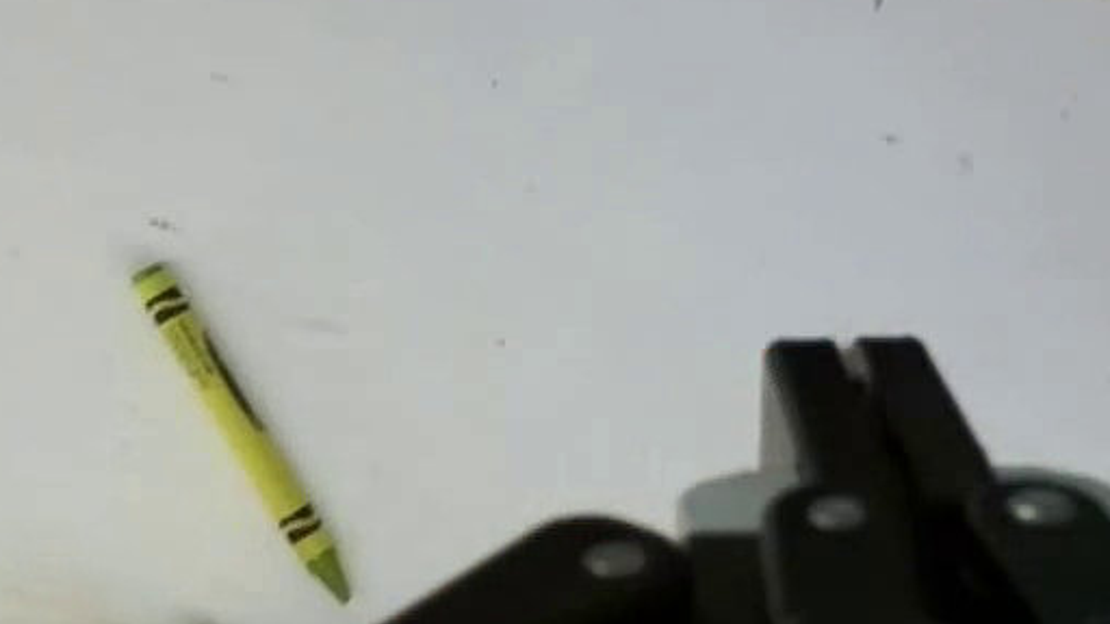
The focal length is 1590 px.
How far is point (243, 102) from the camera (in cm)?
38.7
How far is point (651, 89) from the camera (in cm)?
40.5
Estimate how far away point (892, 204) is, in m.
0.414
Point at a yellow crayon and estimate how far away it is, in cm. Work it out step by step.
Position in the image: (157, 289)
Endpoints: (145, 267), (346, 599)
Apparent size = √((346 − 145)² + (599 − 267)²) = 388 px
Real size ≈ 9.2 cm
Distance = focal length × real size / apparent size = 1590 × 9.2 / 388 = 37.7 cm
